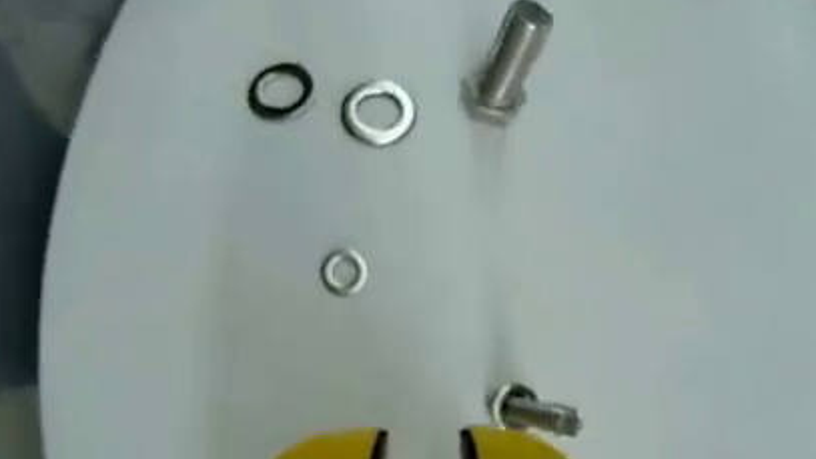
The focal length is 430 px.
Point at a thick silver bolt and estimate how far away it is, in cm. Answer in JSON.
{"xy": [494, 93], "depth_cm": 18.5}
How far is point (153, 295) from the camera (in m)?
0.16
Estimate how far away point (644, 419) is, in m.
0.17
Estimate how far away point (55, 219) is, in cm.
16.7
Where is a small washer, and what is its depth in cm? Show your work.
Pixel: (377, 89)
Edge pixels: (343, 113), (416, 113)
Span in the image = 416 − 343 = 73 px
Real span ≈ 3.4 cm
Distance from the camera = focal length × real span / span in the image = 430 × 3.4 / 73 = 20.0 cm
